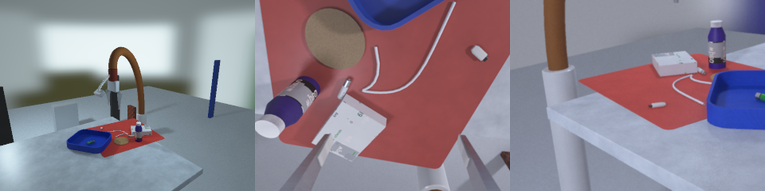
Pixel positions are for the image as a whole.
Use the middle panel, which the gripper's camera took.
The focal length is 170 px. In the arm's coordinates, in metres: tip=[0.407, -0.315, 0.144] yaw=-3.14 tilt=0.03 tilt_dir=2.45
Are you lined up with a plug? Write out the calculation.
Plug: pixel (479, 53)
Where the gripper would land: (397, 59)
Offset right in the picture ≈ 0.136 m
Offset up in the picture ≈ 0.012 m
Picture right, in the arm's axes = (cos(yaw), sin(yaw)) = (cos(-3.14), sin(-3.14)) = (-1.000, -0.002)
Picture up, in the arm's axes = (-sin(yaw), cos(yaw)) = (0.002, -1.000)
Move = offset right * picture right + offset up * picture up = 0.136 * (-1.000, -0.002) + 0.012 * (0.002, -1.000) = (-0.136, -0.012) m
New position = tip + move = (0.407, -0.315) + (-0.136, -0.012) = (0.271, -0.327) m
Length of the move = sqrt((-0.136)^2 + (-0.012)^2) = 0.137 m
Lined up (within 0.02 m)? 0.137 >= 0.02, so no
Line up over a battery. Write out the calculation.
Battery: pixel (344, 88)
Where the gripper would land: (397, 59)
Offset right in the picture ≈ -0.097 m
Offset up in the picture ≈ -0.052 m
Picture right, in the arm's axes = (cos(yaw), sin(yaw)) = (cos(-3.14), sin(-3.14)) = (-1.000, -0.002)
Picture up, in the arm's axes = (-sin(yaw), cos(yaw)) = (0.002, -1.000)
Move = offset right * picture right + offset up * picture up = -0.097 * (-1.000, -0.002) + (-0.052) * (0.002, -1.000) = (0.097, 0.052) m
New position = tip + move = (0.407, -0.315) + (0.097, 0.052) = (0.504, -0.263) m
Length of the move = sqrt(0.097^2 + 0.052^2) = 0.110 m
Lined up before moving (within 0.02 m)? 0.110 >= 0.02, so no
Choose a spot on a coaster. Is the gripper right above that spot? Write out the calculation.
Coaster: pixel (335, 38)
Where the gripper would land: (397, 59)
Offset right in the picture ≈ -0.098 m
Offset up in the picture ≈ 0.034 m
Picture right, in the arm's axes = (cos(yaw), sin(yaw)) = (cos(-3.14), sin(-3.14)) = (-1.000, -0.002)
Picture up, in the arm's axes = (-sin(yaw), cos(yaw)) = (0.002, -1.000)
Move = offset right * picture right + offset up * picture up = -0.098 * (-1.000, -0.002) + 0.034 * (0.002, -1.000) = (0.098, -0.034) m
New position = tip + move = (0.407, -0.315) + (0.098, -0.034) = (0.505, -0.349) m
Length of the move = sqrt(0.098^2 + (-0.034)^2) = 0.104 m
Lined up (within 0.02 m)? 0.104 >= 0.02, so no
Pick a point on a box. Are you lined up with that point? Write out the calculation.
Box: pixel (351, 127)
Where the gripper would land: (397, 59)
Offset right in the picture ≈ -0.092 m
Offset up in the picture ≈ -0.129 m
Picture right, in the arm's axes = (cos(yaw), sin(yaw)) = (cos(-3.14), sin(-3.14)) = (-1.000, -0.002)
Picture up, in the arm's axes = (-sin(yaw), cos(yaw)) = (0.002, -1.000)
Move = offset right * picture right + offset up * picture up = -0.092 * (-1.000, -0.002) + (-0.129) * (0.002, -1.000) = (0.092, 0.129) m
New position = tip + move = (0.407, -0.315) + (0.092, 0.129) = (0.499, -0.186) m
Length of the move = sqrt(0.092^2 + 0.129^2) = 0.158 m
Lined up (within 0.02 m)? 0.158 >= 0.02, so no
